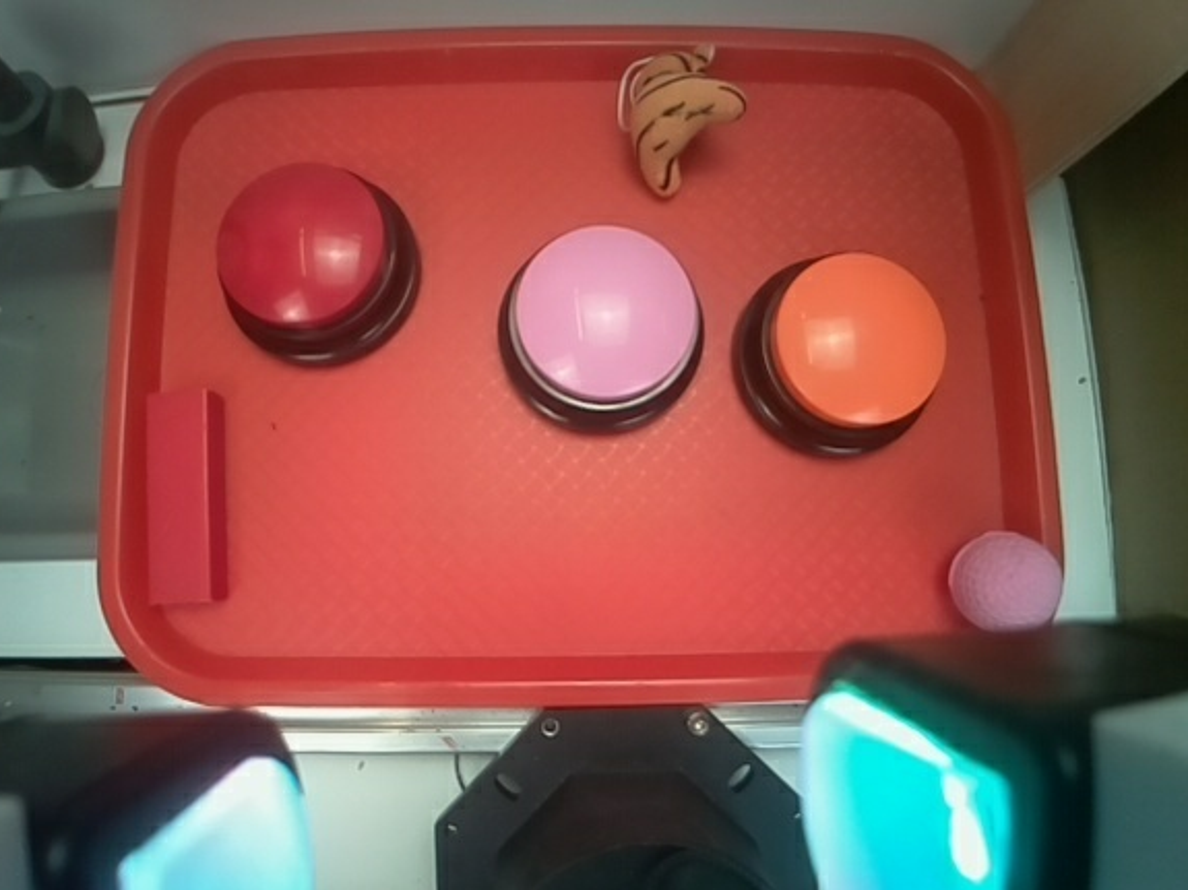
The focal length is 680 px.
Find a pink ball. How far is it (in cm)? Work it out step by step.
Location: (1005, 581)
Endpoints: (949, 581), (1060, 581)
Span in pixels = 1060 − 949 = 111 px
Real span ≈ 4.3 cm
Depth = focal length × real span / span in pixels = 680 × 4.3 / 111 = 26.3 cm
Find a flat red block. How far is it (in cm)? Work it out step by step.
Location: (184, 498)
Endpoints: (185, 391), (185, 604)
Span in pixels = 604 − 391 = 213 px
Real span ≈ 8.9 cm
Depth = focal length × real span / span in pixels = 680 × 8.9 / 213 = 28.4 cm
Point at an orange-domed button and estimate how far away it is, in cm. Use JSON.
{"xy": [860, 341], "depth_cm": 26.3}
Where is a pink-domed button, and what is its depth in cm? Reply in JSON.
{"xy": [604, 314], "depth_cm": 26.4}
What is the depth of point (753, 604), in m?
0.289
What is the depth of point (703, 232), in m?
0.304
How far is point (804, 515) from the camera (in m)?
0.292
